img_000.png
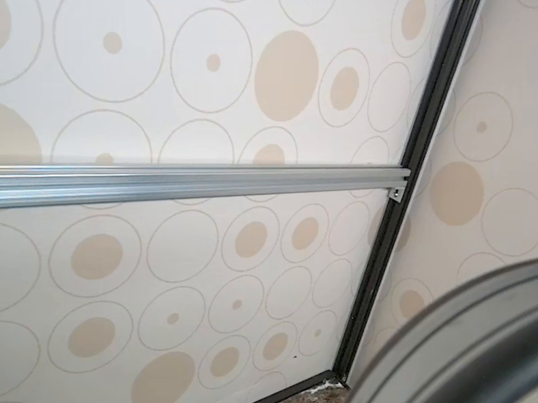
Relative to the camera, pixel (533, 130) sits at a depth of 688 millimeters.
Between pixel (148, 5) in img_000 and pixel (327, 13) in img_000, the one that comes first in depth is pixel (148, 5) in img_000.
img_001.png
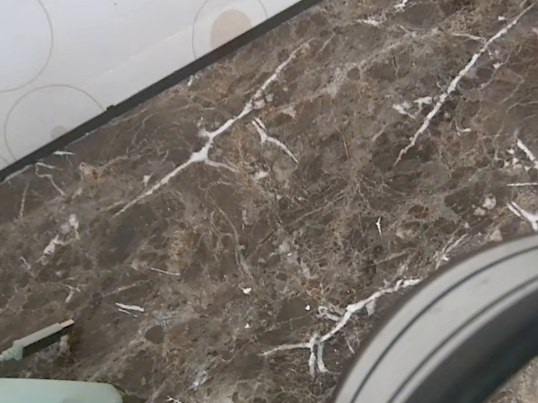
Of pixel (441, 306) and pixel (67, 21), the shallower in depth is pixel (441, 306).
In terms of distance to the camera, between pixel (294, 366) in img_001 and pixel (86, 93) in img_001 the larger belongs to pixel (86, 93) in img_001.
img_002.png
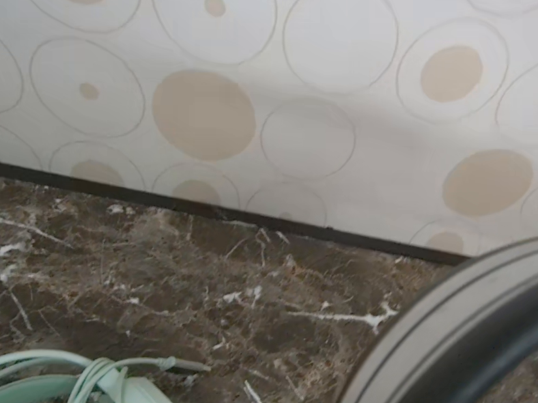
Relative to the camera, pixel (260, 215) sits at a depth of 580 millimeters.
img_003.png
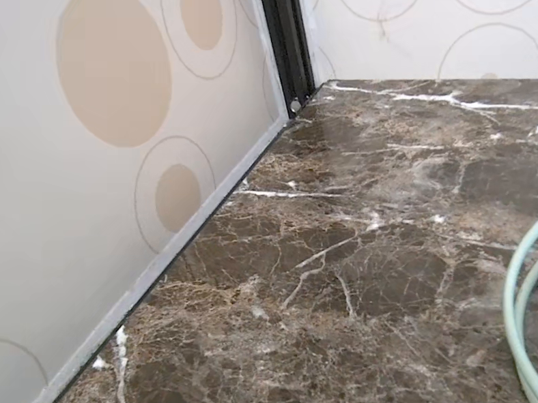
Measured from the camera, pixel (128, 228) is 387 millimeters away.
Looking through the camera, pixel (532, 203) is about 286 millimeters away.
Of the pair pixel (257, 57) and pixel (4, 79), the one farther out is pixel (257, 57).
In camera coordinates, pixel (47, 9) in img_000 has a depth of 446 millimeters.
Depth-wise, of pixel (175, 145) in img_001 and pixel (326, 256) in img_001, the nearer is pixel (326, 256) in img_001.
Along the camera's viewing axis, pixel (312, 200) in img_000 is 747 millimeters out.
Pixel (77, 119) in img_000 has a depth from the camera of 493 millimeters.
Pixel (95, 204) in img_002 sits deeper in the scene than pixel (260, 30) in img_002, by 93 millimeters.
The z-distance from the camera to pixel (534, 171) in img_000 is 687 millimeters.
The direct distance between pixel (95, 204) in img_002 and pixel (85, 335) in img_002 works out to 145 millimeters.
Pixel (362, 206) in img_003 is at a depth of 330 millimeters.
